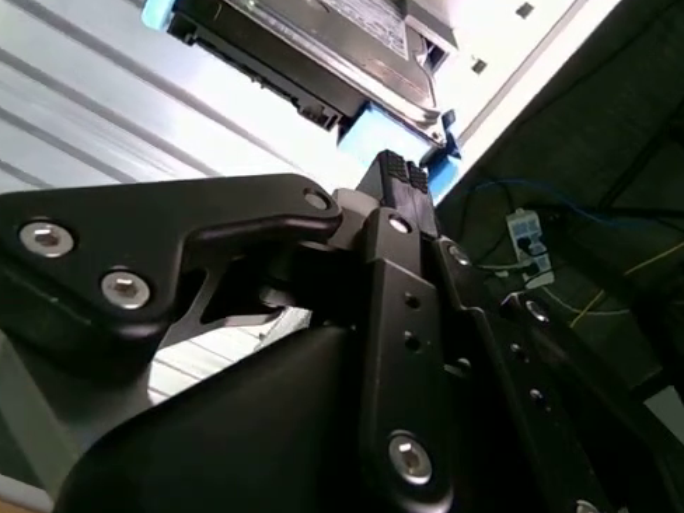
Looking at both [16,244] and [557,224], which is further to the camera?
[557,224]

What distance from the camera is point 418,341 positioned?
8.7 cm

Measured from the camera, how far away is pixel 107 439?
62 mm

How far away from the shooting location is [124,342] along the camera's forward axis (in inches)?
2.73

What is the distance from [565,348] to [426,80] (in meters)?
0.140

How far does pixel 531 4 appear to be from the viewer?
303 millimetres

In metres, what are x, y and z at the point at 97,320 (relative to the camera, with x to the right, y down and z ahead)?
(-0.030, 0.008, 0.068)

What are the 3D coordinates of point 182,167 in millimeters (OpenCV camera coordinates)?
(-109, -61, 381)

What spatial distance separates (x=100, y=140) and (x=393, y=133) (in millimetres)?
261

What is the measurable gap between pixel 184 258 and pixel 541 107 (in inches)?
48.54

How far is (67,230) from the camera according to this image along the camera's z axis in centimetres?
7.7

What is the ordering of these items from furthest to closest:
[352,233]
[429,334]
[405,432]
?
[352,233]
[429,334]
[405,432]

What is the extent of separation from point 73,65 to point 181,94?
6.8 centimetres

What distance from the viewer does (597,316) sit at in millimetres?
1508

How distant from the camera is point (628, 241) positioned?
1.360 m

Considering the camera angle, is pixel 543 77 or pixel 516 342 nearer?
pixel 516 342

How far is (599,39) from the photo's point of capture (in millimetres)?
1087

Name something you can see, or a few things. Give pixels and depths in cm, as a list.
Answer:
- disk (311, 11): 19.3 cm
